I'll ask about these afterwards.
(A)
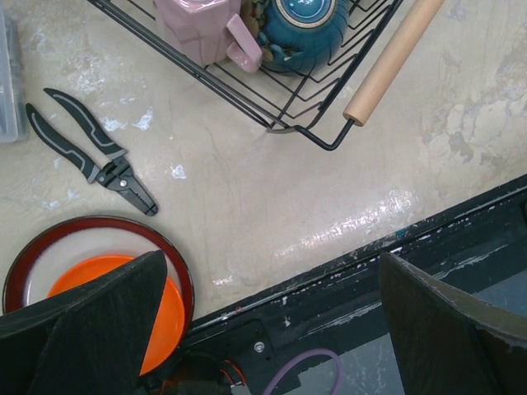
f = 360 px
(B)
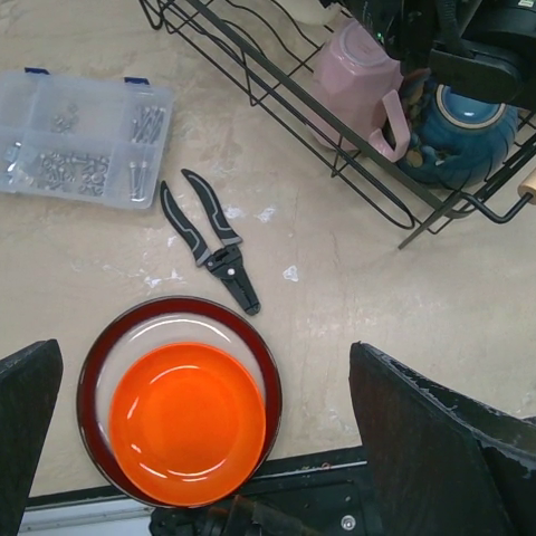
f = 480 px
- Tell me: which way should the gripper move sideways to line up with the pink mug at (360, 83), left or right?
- right
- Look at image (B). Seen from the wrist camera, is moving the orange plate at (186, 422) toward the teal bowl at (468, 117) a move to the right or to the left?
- right
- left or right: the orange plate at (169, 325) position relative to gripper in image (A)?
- left
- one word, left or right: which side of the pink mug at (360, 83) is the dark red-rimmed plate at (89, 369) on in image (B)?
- left
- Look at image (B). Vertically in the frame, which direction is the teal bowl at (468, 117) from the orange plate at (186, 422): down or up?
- up
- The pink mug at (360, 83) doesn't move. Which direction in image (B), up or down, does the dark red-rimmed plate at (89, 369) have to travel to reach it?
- up
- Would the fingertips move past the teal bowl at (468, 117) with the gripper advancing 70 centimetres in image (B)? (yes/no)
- yes
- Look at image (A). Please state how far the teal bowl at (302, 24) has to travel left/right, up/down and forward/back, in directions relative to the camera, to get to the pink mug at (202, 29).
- left by 8.9 centimetres; down by 2.0 centimetres; back by 3.2 centimetres
